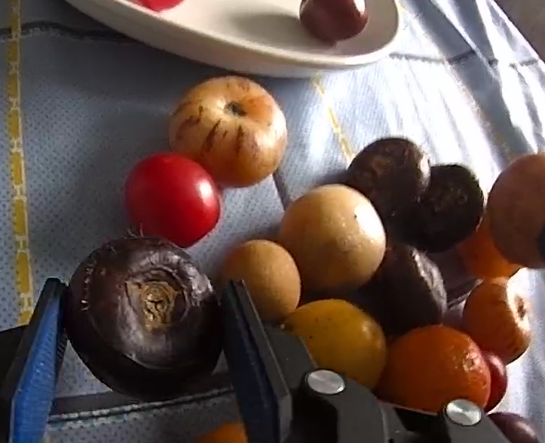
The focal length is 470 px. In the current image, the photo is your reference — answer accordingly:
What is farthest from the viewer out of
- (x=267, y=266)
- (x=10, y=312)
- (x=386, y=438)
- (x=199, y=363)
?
(x=267, y=266)

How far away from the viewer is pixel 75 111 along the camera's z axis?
174mm

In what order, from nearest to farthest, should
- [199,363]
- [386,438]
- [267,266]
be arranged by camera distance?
[386,438], [199,363], [267,266]

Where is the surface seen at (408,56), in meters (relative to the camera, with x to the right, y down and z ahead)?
(0.107, -0.117, 0.328)

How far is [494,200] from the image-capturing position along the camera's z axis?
16.3 cm

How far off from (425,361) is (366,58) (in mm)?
143

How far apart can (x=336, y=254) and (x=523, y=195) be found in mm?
72

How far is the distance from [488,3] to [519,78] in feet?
0.38

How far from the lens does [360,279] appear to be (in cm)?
17.2

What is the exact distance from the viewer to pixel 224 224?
0.18m

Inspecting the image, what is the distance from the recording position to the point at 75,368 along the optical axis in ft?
0.43

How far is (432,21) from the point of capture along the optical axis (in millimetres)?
375

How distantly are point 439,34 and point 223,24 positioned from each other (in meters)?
0.22

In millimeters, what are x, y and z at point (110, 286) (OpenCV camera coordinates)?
(-38, 16, 106)

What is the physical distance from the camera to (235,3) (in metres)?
0.25

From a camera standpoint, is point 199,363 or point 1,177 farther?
point 1,177

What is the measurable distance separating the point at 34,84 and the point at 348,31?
173 mm

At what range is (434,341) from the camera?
5.98 inches

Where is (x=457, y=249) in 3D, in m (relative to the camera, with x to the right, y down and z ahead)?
(0.094, 0.015, 0.226)

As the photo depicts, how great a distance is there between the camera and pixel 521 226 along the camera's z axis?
6.07 inches

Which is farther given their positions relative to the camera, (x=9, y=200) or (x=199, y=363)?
(x=9, y=200)

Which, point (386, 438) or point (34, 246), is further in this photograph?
point (34, 246)

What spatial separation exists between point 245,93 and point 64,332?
0.11 m
